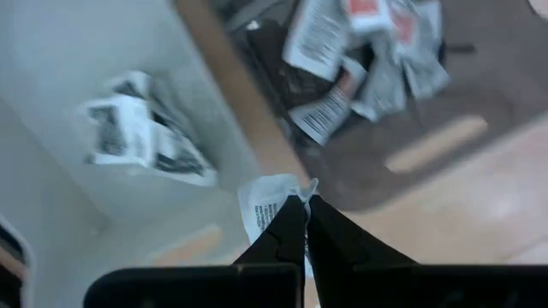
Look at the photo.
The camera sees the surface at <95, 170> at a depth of 195mm.
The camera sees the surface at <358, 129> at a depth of 203mm.
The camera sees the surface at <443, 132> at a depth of 216mm.
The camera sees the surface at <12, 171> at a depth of 161mm.
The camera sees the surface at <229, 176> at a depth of 209mm.
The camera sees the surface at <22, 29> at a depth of 161mm.
